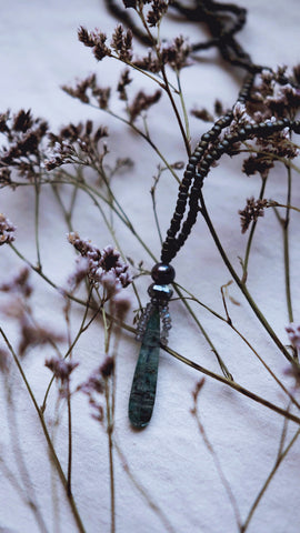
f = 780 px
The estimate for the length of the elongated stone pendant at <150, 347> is 57 mm.
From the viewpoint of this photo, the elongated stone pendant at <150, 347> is 271 mm away.
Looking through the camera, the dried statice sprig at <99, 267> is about 260 mm away.
